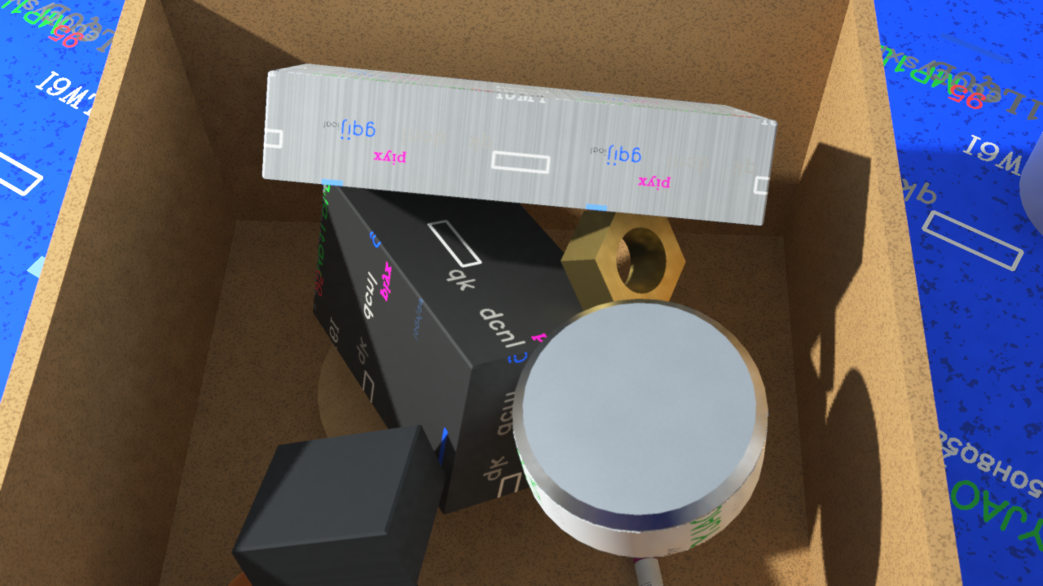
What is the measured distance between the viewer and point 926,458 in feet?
1.264

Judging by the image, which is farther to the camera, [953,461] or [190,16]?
[953,461]

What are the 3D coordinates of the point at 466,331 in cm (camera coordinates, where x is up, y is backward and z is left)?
(-1.4, -44.7, 2.0)

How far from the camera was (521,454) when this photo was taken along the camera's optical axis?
1.345 feet

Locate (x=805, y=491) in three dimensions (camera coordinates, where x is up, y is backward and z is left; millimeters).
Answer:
(-89, -557, -128)

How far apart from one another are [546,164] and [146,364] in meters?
0.197

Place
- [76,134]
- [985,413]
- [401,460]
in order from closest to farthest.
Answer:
[401,460]
[985,413]
[76,134]

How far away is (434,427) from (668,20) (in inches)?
7.63

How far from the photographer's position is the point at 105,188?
0.462 m

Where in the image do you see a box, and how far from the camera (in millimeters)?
(517, 143), 432 millimeters

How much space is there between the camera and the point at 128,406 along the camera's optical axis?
0.494 meters

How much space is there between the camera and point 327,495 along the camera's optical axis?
1.432 ft

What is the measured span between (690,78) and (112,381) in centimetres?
27.2

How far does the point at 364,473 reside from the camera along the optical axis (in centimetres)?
44.0

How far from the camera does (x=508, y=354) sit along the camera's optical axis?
440 millimetres

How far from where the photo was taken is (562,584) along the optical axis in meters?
0.537

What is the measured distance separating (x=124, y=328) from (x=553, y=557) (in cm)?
20.7

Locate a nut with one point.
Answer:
(600, 253)
